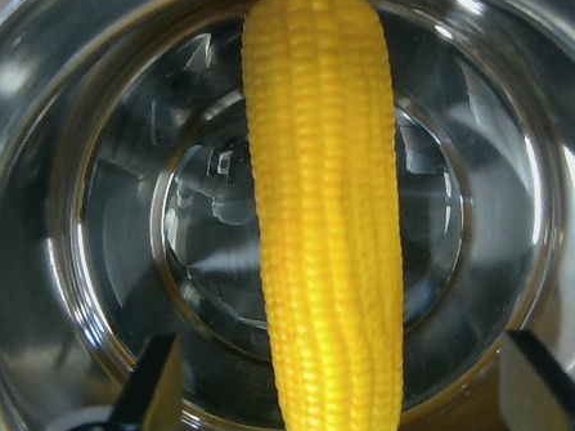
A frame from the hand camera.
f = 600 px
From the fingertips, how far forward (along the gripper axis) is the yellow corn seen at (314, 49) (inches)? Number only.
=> 0.9
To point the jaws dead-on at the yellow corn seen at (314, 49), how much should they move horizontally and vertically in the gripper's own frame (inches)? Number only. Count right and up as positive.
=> [-0.2, 3.2]
